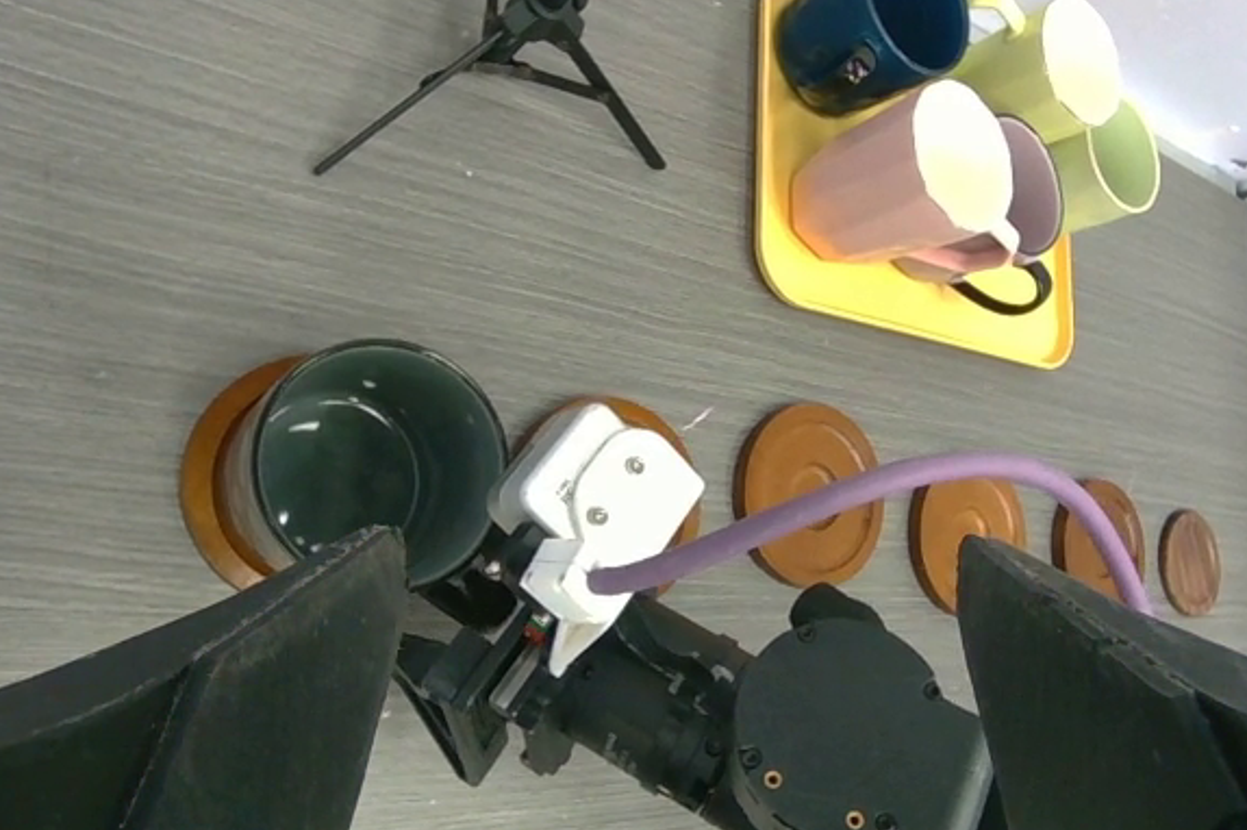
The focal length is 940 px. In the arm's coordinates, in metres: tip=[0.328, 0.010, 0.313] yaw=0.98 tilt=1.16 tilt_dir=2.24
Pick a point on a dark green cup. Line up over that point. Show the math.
Dark green cup: pixel (370, 444)
Going straight down, the gripper lands at: (276, 585)
Error right in the picture ≈ 0.031 m
Error up in the picture ≈ 0.060 m
Picture right, in the arm's axes = (cos(yaw), sin(yaw)) = (cos(0.98), sin(0.98)) = (0.557, 0.830)
Picture up, in the arm's axes = (-sin(yaw), cos(yaw)) = (-0.830, 0.557)
Move = error right × picture right + error up × picture up = 0.031 × (0.557, 0.830) + 0.060 × (-0.830, 0.557) = (-0.033, 0.059) m
Goal = tip + move = (0.328, 0.010) + (-0.033, 0.059) = (0.295, 0.069) m
Distance to move = √((-0.033)² + 0.059²) = 0.068 m
Lined up before the move (within 0.02 m)? 0.068 ≥ 0.02, so no
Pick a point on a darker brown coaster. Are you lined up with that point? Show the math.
Darker brown coaster: pixel (804, 446)
Going straight down, the gripper lands at: (276, 585)
Error right in the picture ≈ 0.284 m
Error up in the picture ≈ 0.085 m
Picture right, in the arm's axes = (cos(yaw), sin(yaw)) = (cos(0.98), sin(0.98)) = (0.557, 0.830)
Picture up, in the arm's axes = (-sin(yaw), cos(yaw)) = (-0.830, 0.557)
Move = error right × picture right + error up × picture up = 0.284 × (0.557, 0.830) + 0.085 × (-0.830, 0.557) = (0.088, 0.283) m
Goal = tip + move = (0.328, 0.010) + (0.088, 0.283) = (0.416, 0.293) m
Distance to move = √(0.088² + 0.283²) = 0.296 m
Lined up (within 0.02 m)? 0.296 ≥ 0.02, so no
